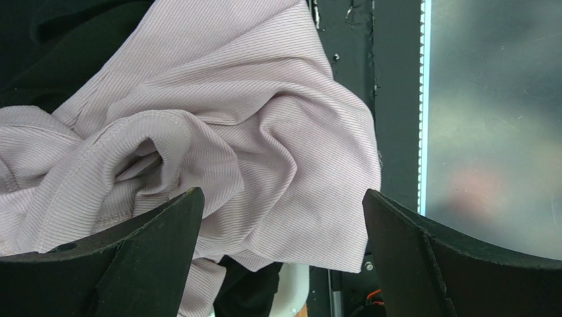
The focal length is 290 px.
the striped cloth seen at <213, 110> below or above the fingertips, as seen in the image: above
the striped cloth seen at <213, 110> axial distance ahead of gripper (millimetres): 53
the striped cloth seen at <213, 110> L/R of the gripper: left
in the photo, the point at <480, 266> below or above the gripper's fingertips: below
